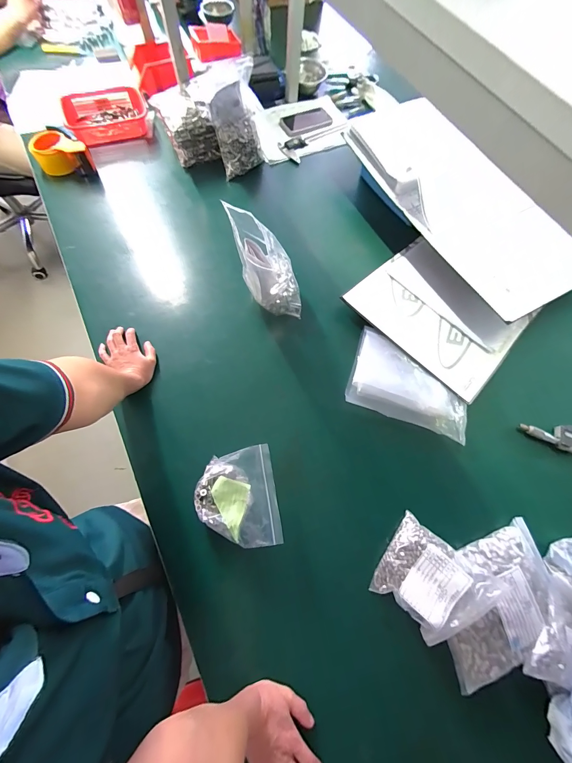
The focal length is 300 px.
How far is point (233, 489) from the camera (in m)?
0.452
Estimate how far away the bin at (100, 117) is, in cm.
84.8
